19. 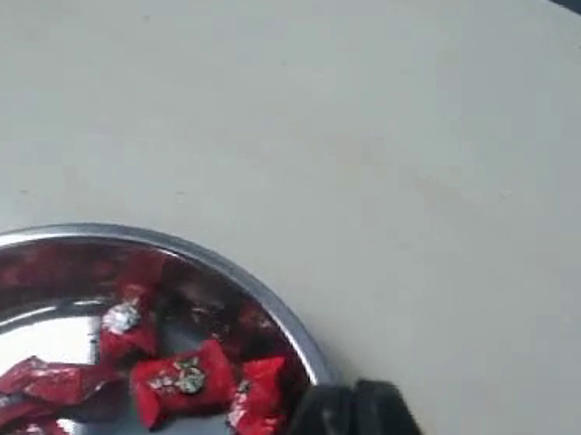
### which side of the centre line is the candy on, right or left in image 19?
left

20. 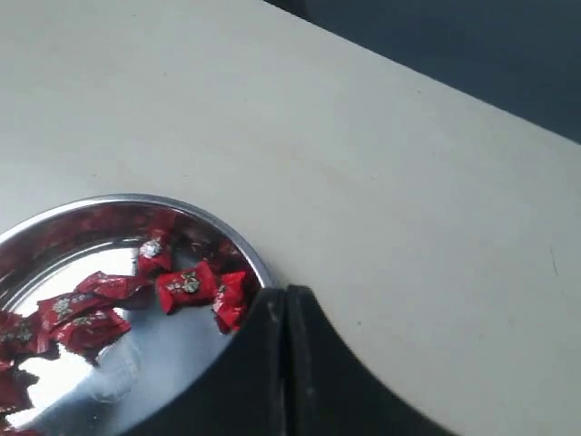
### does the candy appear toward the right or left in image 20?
left

